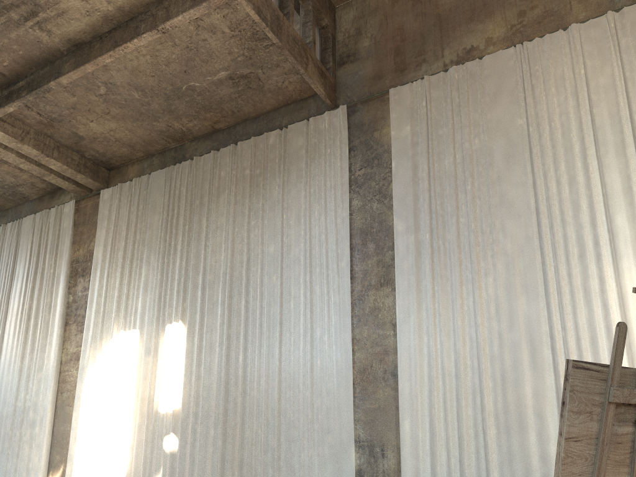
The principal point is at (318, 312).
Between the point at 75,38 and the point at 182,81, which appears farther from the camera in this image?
the point at 182,81

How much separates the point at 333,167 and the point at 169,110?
4.50 m

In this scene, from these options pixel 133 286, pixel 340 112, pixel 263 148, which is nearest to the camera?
pixel 340 112

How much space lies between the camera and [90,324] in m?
14.1

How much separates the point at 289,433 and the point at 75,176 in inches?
377

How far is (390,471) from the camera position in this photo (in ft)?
31.0

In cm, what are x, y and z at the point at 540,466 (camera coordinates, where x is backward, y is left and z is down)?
(-820, -334, 231)

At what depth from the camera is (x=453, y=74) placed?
10.5m

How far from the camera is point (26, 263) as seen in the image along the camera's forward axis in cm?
1629

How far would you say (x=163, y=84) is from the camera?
12.1 metres

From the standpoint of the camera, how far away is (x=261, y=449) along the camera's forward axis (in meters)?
10.7

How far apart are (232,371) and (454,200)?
221 inches

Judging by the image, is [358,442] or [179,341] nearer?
[358,442]

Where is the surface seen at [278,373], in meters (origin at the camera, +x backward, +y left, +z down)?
(-10.80, 0.78, 1.21)

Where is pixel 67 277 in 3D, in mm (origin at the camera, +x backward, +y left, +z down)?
(-15169, 6965, -955)

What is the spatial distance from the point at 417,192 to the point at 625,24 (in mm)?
4308

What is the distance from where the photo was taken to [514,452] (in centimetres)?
839

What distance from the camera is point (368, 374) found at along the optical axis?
10.1 m

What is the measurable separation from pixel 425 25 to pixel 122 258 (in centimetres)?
903

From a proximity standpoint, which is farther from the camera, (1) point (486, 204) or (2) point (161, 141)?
(2) point (161, 141)

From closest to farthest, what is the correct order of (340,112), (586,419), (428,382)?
(586,419), (428,382), (340,112)

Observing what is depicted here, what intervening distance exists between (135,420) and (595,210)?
404 inches

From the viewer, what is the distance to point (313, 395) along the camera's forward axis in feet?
34.0
